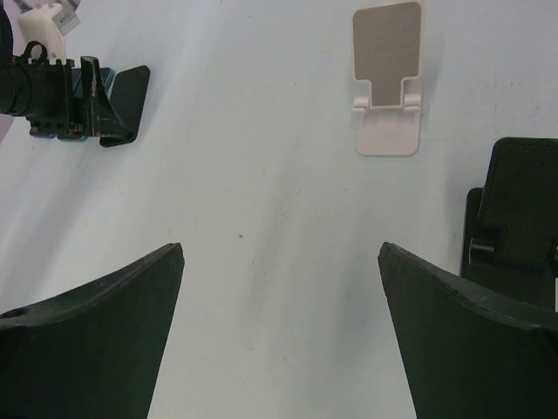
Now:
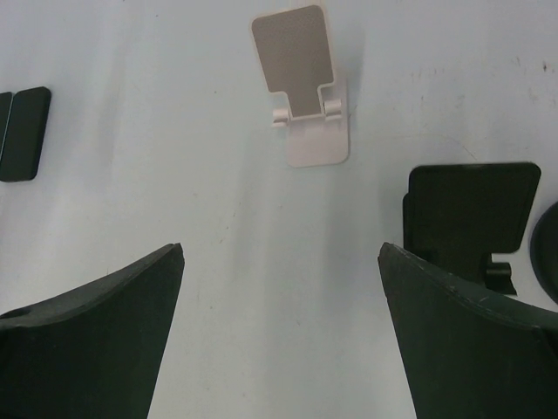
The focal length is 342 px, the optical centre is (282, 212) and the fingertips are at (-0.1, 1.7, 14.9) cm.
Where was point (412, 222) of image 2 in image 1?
[487, 194]
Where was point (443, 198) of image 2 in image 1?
[523, 171]
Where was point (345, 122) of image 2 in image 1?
[418, 119]
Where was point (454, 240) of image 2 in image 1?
[527, 218]
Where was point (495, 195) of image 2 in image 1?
out of view
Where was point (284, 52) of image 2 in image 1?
[378, 43]
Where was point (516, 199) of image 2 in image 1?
out of view
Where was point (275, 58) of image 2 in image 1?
[368, 48]
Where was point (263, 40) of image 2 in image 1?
[361, 30]
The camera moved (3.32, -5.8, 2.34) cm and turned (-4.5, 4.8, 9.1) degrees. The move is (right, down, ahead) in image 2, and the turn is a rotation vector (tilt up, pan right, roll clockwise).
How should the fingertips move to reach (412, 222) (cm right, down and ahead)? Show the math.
Match in image 1: (487, 194)
Lens distortion: small
Corrected for the turn = (487, 194) rotated by (4.5, -4.8, -9.1) degrees = (445, 139)
Parallax in y = 139 - 222 = -83 px
Pixels from centre = 139 - 212 = -73 px
Depth = (focal length · move down - pixels from centre · move ahead) / parallax = (342 · (-5.8) - (-73) · 2.34) / (-83) = (-1983.6 - (-170.82)) / (-83) = -1812.78 / (-83) = 21.8 cm
Right of the camera = (x - centre x) · depth / focal length = (412 - 282) · 21.8 / 342 = 8.3 cm
Down from the camera = (y - centre y) · depth / focal length = (222 - 212) · 21.8 / 342 = 0.6 cm
Offset = (right, down, depth) - fingertips = (8.3, 0.6, 21.8) - (-0.1, 1.7, 14.9) = (8.4, -1.1, 6.9) cm
Between the fingers? no
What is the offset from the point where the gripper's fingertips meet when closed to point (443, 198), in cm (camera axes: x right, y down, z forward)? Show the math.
Match in image 1: (523, 171)
Lens distortion: small
Corrected for the turn = (523, 171) rotated by (4.5, -4.8, -9.1) degrees = (475, 112)
Parallax in y = 112 - 198 = -86 px
Pixels from centre = 112 - 212 = -100 px
Depth = (focal length · move down - pixels from centre · move ahead) / parallax = (342 · (-5.8) - (-100) · 2.34) / (-86) = (-1983.6 - (-234)) / (-86) = -1749.6 / (-86) = 20.3 cm
Right of the camera = (x - centre x) · depth / focal length = (443 - 282) · 20.3 / 342 = 9.6 cm
Down from the camera = (y - centre y) · depth / focal length = (198 - 212) · 20.3 / 342 = -0.8 cm
Offset = (right, down, depth) - fingertips = (9.6, -0.8, 20.3) - (-0.1, 1.7, 14.9) = (9.7, -2.5, 5.4) cm
Between the fingers? no
